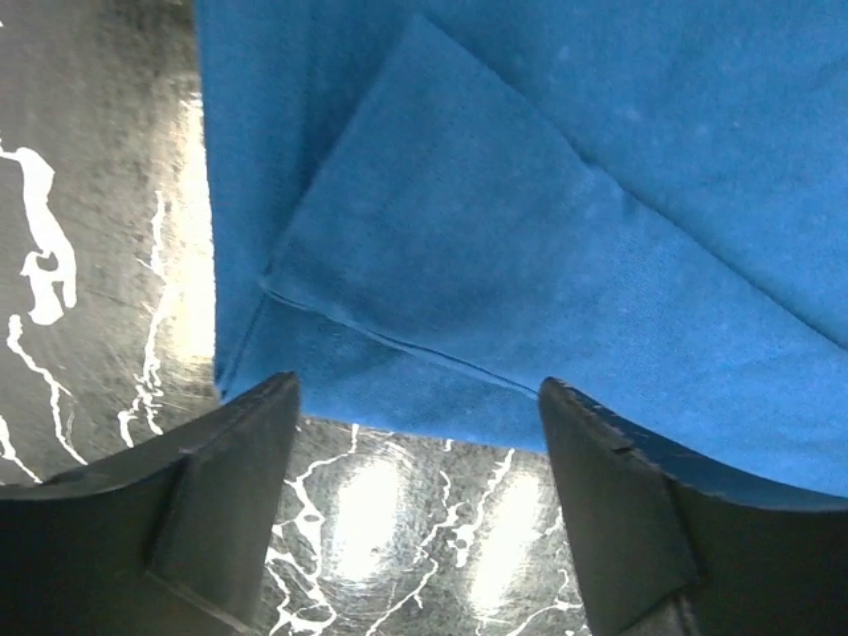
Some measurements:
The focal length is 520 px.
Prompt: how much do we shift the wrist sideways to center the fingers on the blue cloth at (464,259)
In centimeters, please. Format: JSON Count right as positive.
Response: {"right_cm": 1.3}

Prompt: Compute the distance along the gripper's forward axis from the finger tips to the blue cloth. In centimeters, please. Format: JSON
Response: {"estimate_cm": 2.7}

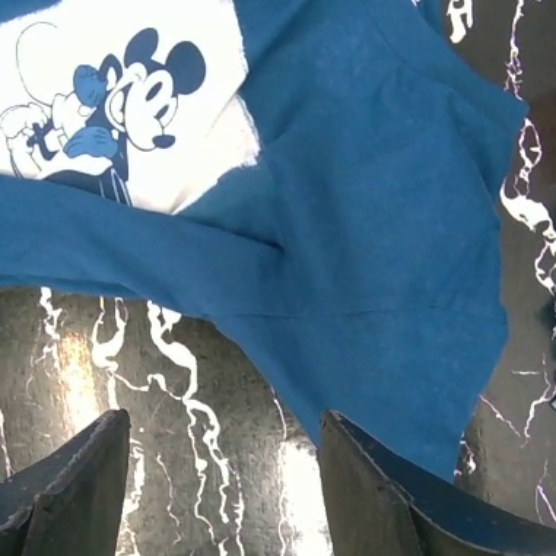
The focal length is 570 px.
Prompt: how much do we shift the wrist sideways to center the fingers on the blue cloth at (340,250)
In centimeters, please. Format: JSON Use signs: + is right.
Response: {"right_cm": 6.4}

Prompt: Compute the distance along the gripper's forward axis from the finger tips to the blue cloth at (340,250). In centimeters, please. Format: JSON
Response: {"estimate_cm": 15.9}

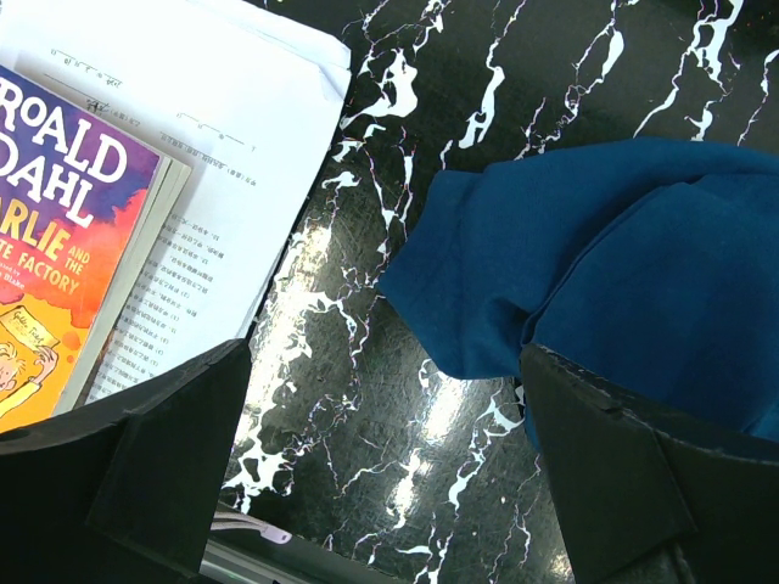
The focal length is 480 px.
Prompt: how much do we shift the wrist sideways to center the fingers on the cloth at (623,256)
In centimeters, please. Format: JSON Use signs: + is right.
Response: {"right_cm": 11.9}

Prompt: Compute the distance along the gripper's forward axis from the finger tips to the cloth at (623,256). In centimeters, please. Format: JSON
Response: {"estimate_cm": 8.9}

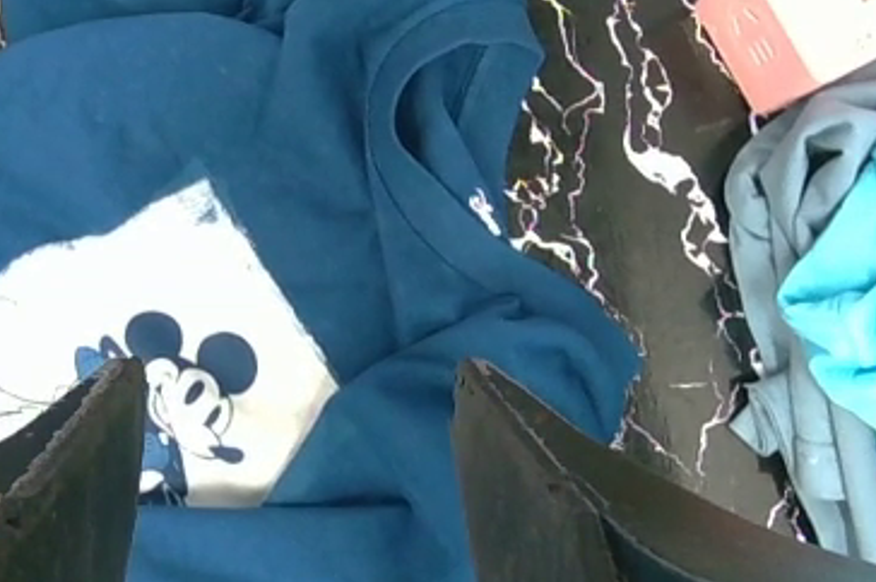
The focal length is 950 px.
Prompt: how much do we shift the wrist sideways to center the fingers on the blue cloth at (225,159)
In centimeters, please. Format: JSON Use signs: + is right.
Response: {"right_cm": -3.2}

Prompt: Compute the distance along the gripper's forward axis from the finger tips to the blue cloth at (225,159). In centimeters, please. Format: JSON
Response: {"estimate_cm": 21.5}

